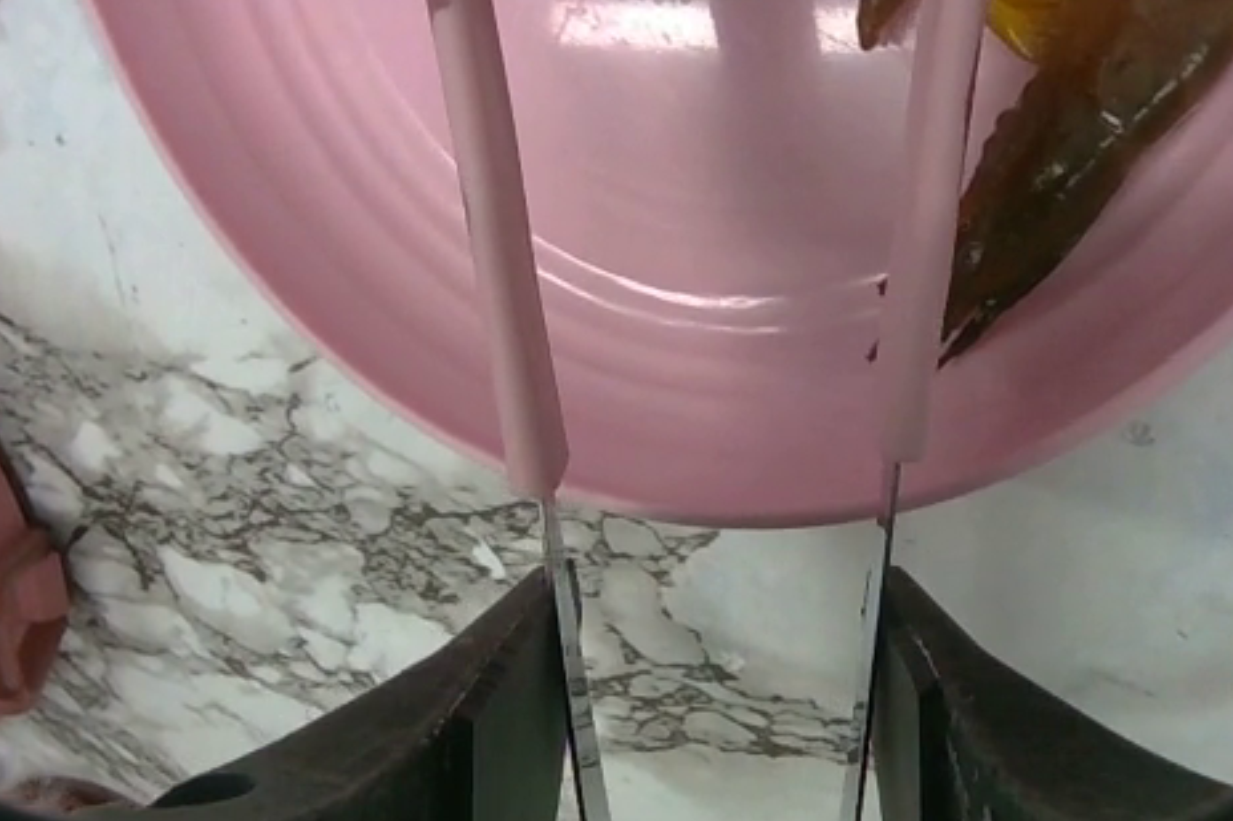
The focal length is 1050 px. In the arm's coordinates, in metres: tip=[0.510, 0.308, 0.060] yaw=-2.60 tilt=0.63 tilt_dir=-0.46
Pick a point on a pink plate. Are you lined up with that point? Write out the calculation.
Pink plate: pixel (713, 139)
Spot straight below the gripper: (769, 545)
Gap right in the image ≈ -0.013 m
Gap up in the image ≈ 0.059 m
Image right, in the arm's axes = (cos(yaw), sin(yaw)) = (cos(-2.60), sin(-2.60)) = (-0.857, -0.516)
Image up, in the arm's axes = (-sin(yaw), cos(yaw)) = (0.516, -0.857)
Move = gap right * image right + gap up * image up = -0.013 * (-0.857, -0.516) + 0.059 * (0.516, -0.857) = (0.042, -0.044) m
Goal = tip + move = (0.510, 0.308) + (0.042, -0.044) = (0.552, 0.264) m
Distance to move = sqrt(0.042^2 + (-0.044)^2) = 0.061 m
Lined up (within 0.02 m)? 0.061 >= 0.02, so no
